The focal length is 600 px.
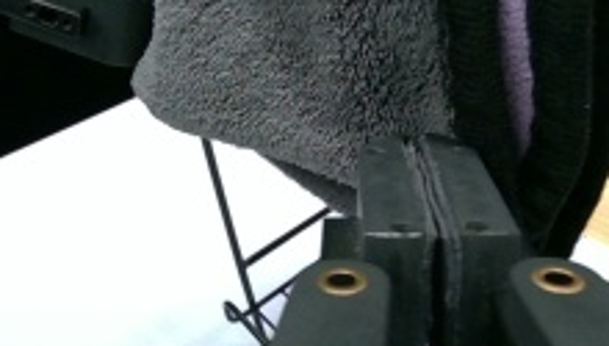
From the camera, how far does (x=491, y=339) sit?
0.08 m

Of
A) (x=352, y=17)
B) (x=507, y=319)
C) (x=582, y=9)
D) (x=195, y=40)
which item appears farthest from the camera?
(x=195, y=40)

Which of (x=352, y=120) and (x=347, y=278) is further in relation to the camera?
(x=352, y=120)

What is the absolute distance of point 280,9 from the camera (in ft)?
0.46

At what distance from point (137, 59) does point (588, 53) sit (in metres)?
0.13

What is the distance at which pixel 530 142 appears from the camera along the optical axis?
0.399 ft

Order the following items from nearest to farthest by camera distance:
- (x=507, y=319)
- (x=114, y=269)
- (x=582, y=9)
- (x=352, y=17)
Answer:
1. (x=507, y=319)
2. (x=582, y=9)
3. (x=352, y=17)
4. (x=114, y=269)

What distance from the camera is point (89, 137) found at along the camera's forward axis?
0.56m

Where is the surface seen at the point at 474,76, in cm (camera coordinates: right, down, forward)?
(3.4, -1.9, 11.7)

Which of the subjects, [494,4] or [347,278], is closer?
[347,278]

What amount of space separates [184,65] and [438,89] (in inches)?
2.91

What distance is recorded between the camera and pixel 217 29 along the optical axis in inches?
6.04

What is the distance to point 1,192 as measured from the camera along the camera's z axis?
50.4 centimetres

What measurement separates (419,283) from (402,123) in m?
0.06

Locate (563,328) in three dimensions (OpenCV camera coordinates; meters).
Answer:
(0.026, 0.016, 0.060)

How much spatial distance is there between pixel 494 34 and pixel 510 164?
0.092 ft

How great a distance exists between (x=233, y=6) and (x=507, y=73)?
7.0cm

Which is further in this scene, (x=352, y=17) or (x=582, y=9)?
(x=352, y=17)

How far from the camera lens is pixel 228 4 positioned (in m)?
0.15

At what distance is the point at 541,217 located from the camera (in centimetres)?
12.5

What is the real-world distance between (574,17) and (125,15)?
4.80 inches

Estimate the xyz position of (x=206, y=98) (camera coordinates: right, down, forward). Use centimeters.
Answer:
(-2.6, -2.0, 16.2)

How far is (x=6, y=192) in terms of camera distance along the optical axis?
503mm
